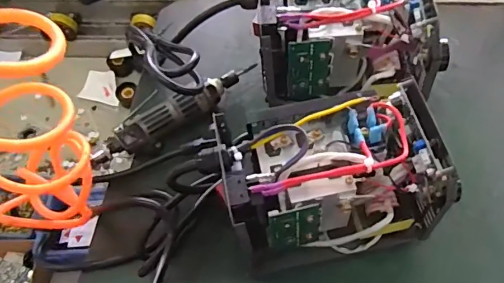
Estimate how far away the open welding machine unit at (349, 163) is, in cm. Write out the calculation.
Opposite edges: (219, 196), (449, 155)
True size: about 24.3 cm
Apparent size = sqrt((449 - 219)^2 + (196 - 155)^2) = 234 px
Focal length: about 440 px
Distance from the camera = focal length * true size / apparent size = 440 * 24.3 / 234 = 45.7 cm
